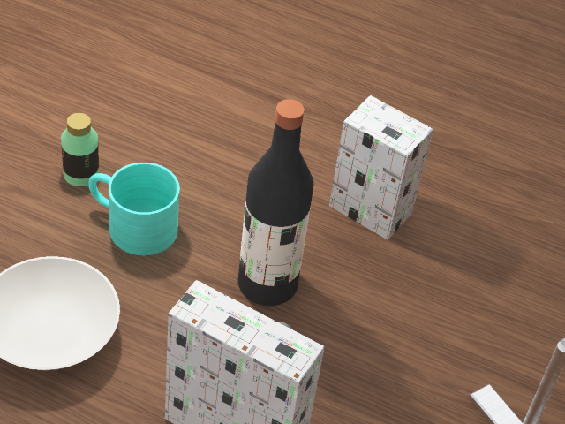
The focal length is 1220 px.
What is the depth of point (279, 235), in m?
1.420
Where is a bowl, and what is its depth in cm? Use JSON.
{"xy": [55, 313], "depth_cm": 147.9}
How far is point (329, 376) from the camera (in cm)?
145.8
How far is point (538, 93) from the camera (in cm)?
183.0
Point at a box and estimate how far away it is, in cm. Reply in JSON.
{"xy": [380, 166], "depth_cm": 153.2}
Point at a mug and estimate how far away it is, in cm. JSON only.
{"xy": [144, 197], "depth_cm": 160.0}
